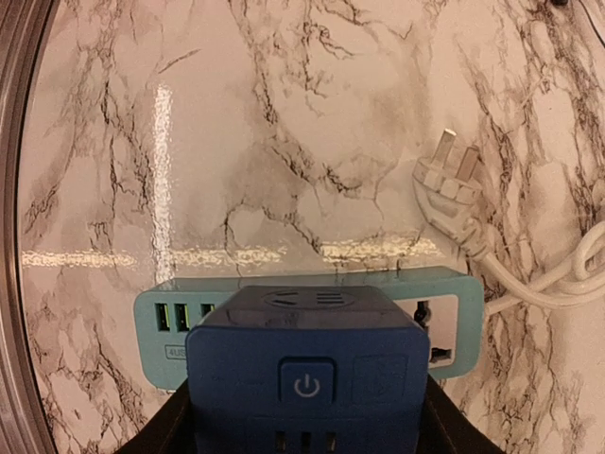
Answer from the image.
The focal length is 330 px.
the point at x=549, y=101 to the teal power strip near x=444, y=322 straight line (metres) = 0.167
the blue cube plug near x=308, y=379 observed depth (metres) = 0.067
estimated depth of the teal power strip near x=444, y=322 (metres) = 0.129
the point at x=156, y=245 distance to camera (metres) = 0.164
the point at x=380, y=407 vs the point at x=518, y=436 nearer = point at x=380, y=407
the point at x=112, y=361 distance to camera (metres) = 0.162
